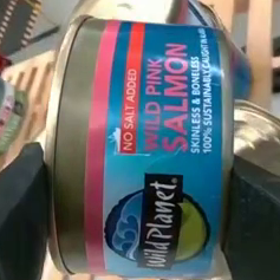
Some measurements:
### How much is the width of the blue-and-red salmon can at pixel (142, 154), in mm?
Around 42mm.

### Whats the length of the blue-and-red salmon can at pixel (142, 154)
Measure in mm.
Around 67mm.

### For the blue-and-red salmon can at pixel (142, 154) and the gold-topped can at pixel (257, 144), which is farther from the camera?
The gold-topped can.

